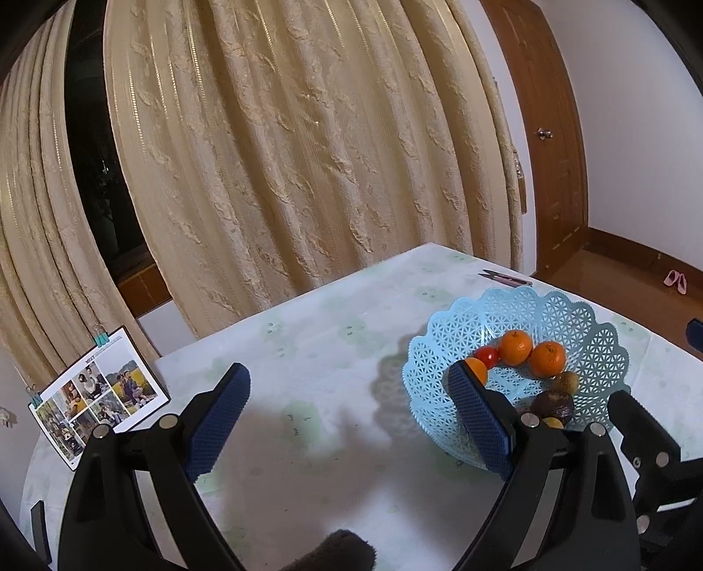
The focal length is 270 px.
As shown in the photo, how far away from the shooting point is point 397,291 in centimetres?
45.0

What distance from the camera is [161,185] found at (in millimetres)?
506

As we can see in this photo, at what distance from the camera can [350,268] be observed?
76.8 centimetres

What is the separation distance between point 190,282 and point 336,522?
0.637 m

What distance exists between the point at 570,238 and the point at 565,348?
1.935m

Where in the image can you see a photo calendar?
(99, 391)

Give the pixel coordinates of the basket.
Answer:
[584, 325]

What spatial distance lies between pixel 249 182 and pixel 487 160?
2.458ft

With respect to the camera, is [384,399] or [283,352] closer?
[384,399]

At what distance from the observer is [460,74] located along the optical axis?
0.614 metres

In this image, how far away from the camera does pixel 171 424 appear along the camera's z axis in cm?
6.3

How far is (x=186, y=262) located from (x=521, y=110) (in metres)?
1.581

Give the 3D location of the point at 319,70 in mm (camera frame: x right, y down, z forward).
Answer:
(-69, -519, 480)

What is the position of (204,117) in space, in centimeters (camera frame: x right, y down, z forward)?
(-31.3, -37.4, 43.4)

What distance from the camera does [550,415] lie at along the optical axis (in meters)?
0.156

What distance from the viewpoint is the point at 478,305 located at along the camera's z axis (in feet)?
0.928

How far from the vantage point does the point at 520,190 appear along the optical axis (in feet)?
3.347

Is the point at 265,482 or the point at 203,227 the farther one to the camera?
the point at 203,227

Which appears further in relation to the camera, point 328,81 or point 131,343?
point 328,81
